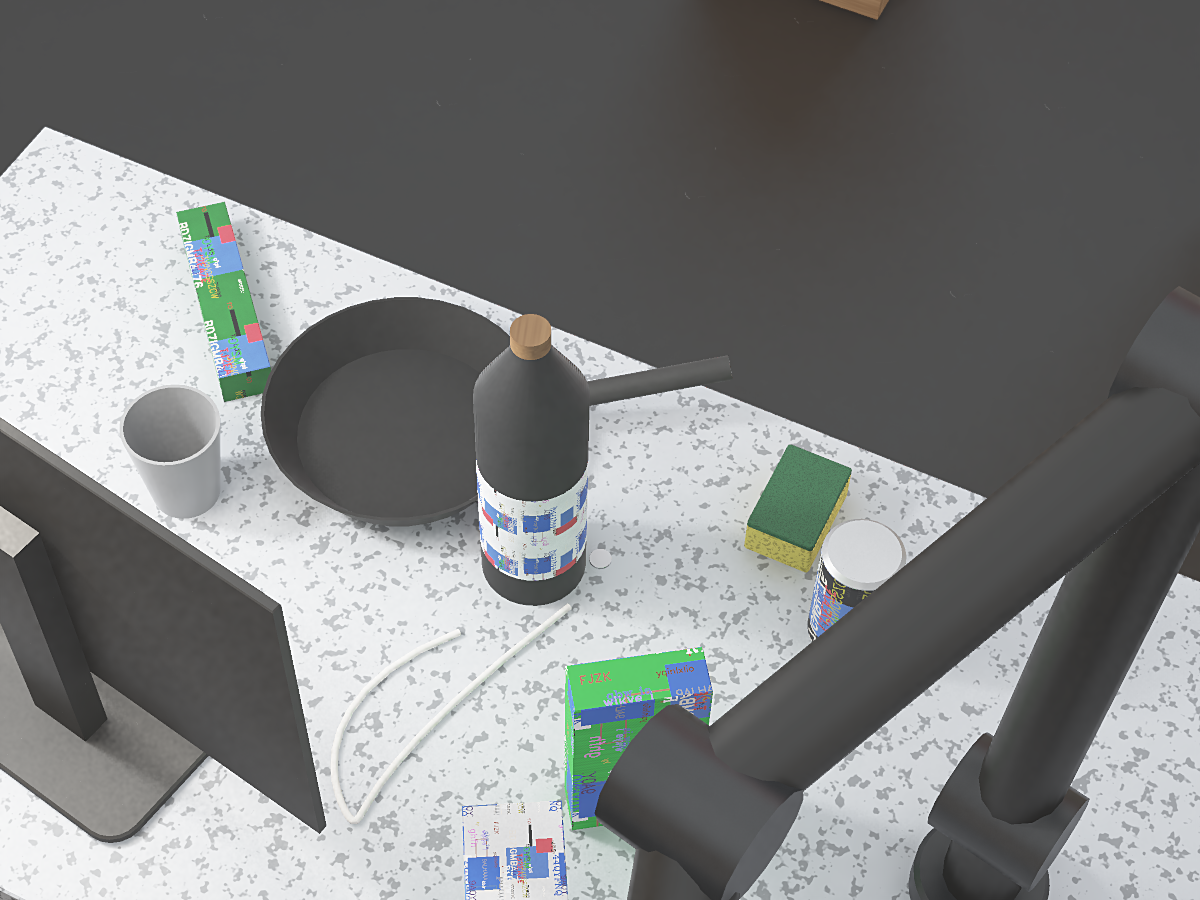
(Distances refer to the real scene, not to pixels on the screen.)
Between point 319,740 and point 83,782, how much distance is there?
0.184 metres

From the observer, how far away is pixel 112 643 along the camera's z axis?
1511 millimetres

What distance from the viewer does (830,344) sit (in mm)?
2675

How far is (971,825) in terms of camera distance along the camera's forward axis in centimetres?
144.8

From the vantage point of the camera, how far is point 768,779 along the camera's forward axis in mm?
1109

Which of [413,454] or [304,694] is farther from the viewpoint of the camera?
[413,454]

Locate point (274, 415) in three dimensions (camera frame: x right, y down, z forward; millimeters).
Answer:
(-281, -30, 1799)

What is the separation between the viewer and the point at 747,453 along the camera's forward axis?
1.826 m

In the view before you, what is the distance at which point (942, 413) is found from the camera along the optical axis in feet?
8.578

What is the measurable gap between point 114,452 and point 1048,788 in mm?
863

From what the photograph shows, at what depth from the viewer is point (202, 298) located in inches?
73.56

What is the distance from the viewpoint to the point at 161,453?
1.782 meters

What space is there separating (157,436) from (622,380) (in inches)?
15.69

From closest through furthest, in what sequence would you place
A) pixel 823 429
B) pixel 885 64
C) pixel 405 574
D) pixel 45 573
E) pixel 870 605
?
pixel 870 605, pixel 45 573, pixel 405 574, pixel 823 429, pixel 885 64

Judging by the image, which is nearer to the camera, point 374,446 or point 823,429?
point 374,446

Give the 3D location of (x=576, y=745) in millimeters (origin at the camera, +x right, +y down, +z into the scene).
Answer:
(-17, 213, 1499)

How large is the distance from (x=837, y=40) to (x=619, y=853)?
1.691 meters
